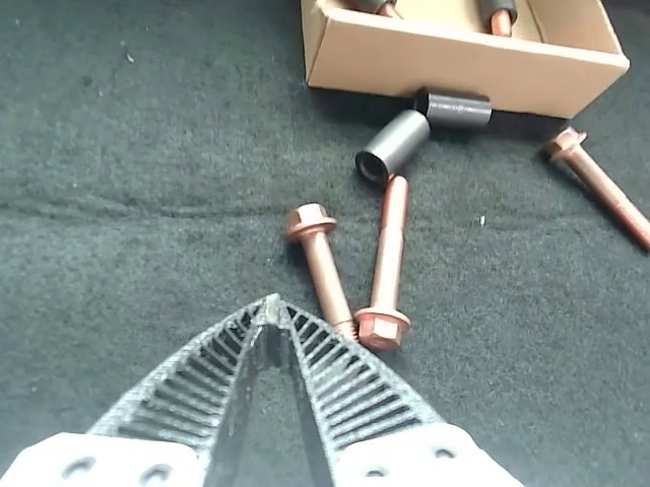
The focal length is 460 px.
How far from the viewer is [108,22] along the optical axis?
0.651 ft

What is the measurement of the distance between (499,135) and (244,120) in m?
0.128

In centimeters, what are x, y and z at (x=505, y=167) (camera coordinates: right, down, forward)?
(9.2, -3.3, 22.5)

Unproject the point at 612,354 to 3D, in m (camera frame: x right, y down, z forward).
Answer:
(0.127, 0.050, 0.198)

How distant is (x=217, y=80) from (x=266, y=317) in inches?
4.91

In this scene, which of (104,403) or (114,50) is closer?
(104,403)

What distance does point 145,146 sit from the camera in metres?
0.180

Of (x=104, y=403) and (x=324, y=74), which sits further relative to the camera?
(x=324, y=74)

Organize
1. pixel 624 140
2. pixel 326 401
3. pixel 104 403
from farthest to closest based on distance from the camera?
1. pixel 624 140
2. pixel 104 403
3. pixel 326 401

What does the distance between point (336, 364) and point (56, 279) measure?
104 millimetres

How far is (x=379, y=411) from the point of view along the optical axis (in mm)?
85

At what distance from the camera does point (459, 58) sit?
0.203 metres

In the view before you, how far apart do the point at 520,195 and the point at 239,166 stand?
0.435 ft

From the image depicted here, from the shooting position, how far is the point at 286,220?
0.183 metres

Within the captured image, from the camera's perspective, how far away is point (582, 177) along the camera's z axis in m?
0.228

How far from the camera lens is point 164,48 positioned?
0.201 meters

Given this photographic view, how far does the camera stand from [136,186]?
6.77 inches

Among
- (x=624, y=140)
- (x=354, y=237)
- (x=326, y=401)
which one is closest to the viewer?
(x=326, y=401)

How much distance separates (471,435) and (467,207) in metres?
0.096

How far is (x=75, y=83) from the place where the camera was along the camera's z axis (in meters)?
0.182

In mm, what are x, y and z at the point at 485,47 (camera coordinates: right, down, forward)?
(72, -81, 198)

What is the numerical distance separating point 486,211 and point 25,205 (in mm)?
184

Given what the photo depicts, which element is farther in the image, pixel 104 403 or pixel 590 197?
pixel 590 197
